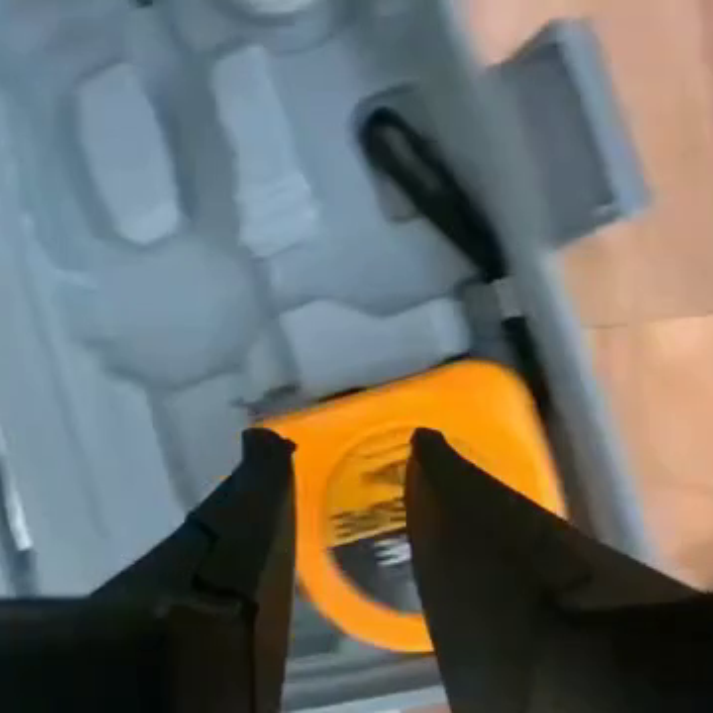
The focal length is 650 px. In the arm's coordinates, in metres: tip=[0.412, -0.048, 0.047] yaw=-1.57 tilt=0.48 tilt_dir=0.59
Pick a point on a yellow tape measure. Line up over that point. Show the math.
Yellow tape measure: pixel (359, 519)
Spot straight below the gripper: (381, 452)
Offset right in the picture ~ -0.005 m
Offset up in the picture ~ -0.014 m
Picture right, in the arm's axes = (cos(yaw), sin(yaw)) = (cos(-1.57), sin(-1.57)) = (0.001, -1.000)
Picture up, in the arm's axes = (-sin(yaw), cos(yaw)) = (1.000, 0.001)
Move = offset right * picture right + offset up * picture up = -0.005 * (0.001, -1.000) + (-0.014) * (1.000, 0.001) = (-0.014, 0.005) m
Goal = tip + move = (0.412, -0.048) + (-0.014, 0.005) = (0.398, -0.043) m
Length of the move = sqrt((-0.014)**2 + 0.005**2) = 0.015 m
Lined up to begin with (within 0.02 m)? 0.015 < 0.02, so yes
